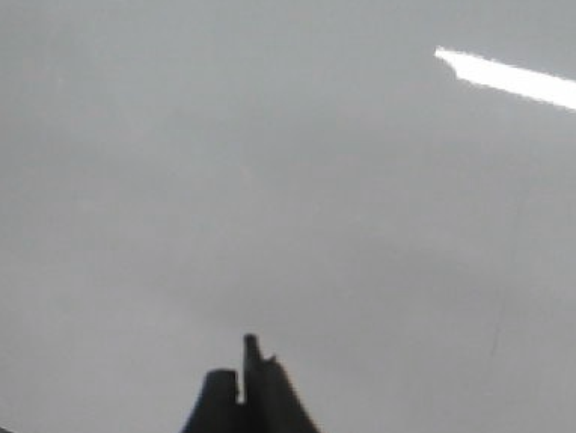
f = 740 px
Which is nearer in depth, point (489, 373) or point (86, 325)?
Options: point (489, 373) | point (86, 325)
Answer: point (489, 373)
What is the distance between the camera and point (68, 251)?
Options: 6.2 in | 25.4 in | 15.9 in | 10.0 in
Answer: 15.9 in
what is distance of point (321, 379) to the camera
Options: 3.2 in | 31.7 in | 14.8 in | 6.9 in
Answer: 14.8 in
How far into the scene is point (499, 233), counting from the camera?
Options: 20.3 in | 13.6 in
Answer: 13.6 in
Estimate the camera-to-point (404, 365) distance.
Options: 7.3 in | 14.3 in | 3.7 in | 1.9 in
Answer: 14.3 in
